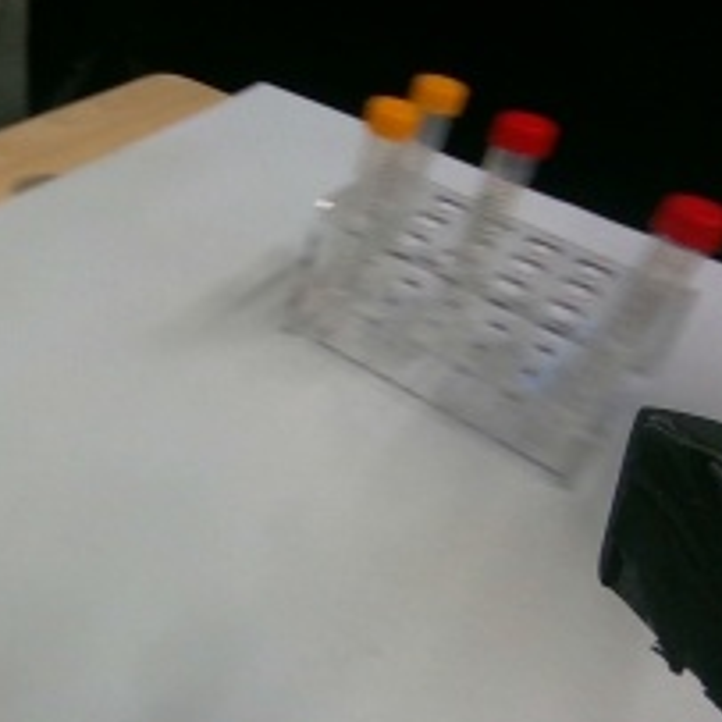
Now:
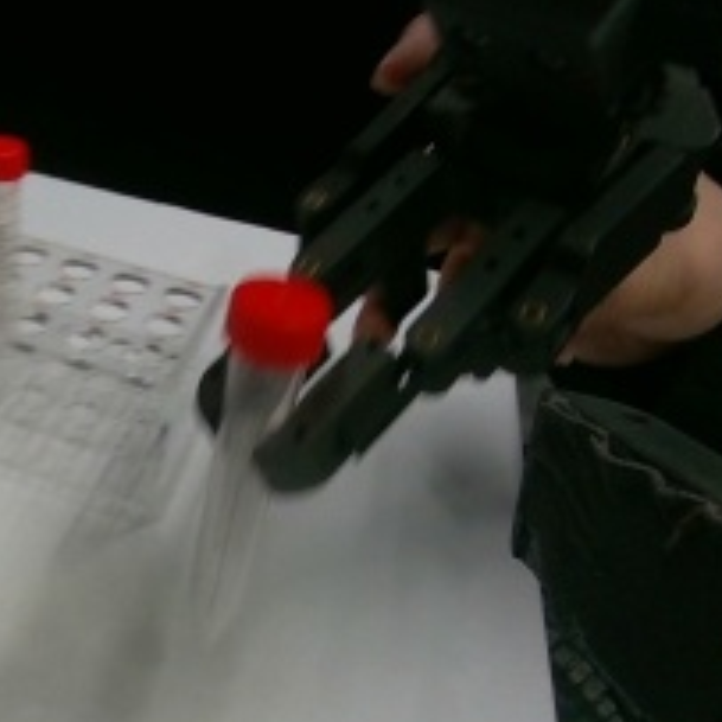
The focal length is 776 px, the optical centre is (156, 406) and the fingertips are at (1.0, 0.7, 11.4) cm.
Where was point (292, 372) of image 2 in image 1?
out of view
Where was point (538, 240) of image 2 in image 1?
out of view
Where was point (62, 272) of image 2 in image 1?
[528, 246]
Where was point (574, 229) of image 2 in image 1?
out of view
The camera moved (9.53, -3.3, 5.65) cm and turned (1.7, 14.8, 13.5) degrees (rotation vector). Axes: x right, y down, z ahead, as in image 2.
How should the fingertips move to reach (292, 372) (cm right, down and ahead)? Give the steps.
In image 1: out of view, so can't triangulate
Depth: about 16.2 cm
Right of the camera = (x - centre x) * depth / focal length = (292 - 156) * 16.2 / 776 = 2.8 cm
Down from the camera = (y - centre y) * depth / focal length = (372 - 406) * 16.2 / 776 = -0.7 cm
From the fingertips = (right, down, depth) - fingertips = (2.8, -0.7, 16.2) - (1.0, 0.7, 11.4) = (1.8, -1.4, 4.8) cm
If I closed now, would that point be between the fingertips? no
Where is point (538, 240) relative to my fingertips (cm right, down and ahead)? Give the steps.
In image 1: out of view, so can't triangulate
Depth: about 17.4 cm
Right of the camera = (x - centre x) * depth / focal length = (538 - 156) * 17.4 / 776 = 8.6 cm
Down from the camera = (y - centre y) * depth / focal length = (240 - 406) * 17.4 / 776 = -3.7 cm
From the fingertips = (right, down, depth) - fingertips = (8.6, -3.7, 17.4) - (1.0, 0.7, 11.4) = (7.6, -4.4, 6.0) cm
If I closed now, would that point be between the fingertips? no
